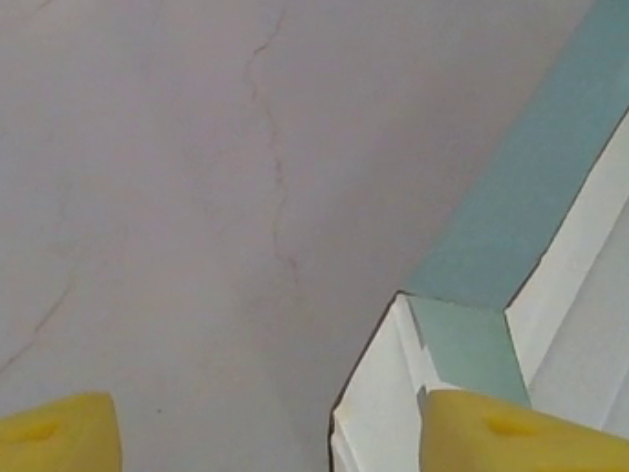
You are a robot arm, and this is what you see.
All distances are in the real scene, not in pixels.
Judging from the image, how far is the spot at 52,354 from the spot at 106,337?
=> 1.0 in or so.
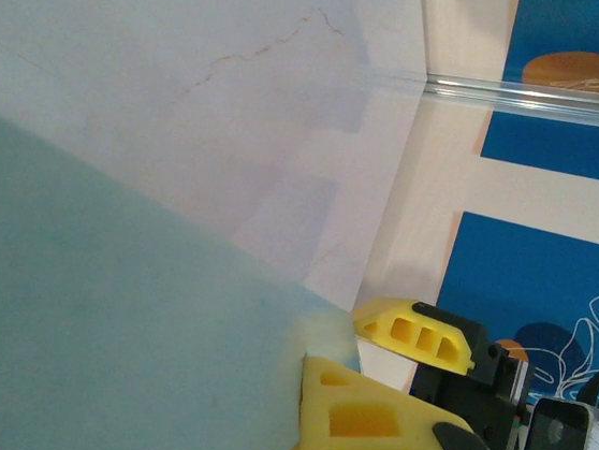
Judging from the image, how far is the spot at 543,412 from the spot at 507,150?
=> 27.9 in or so.
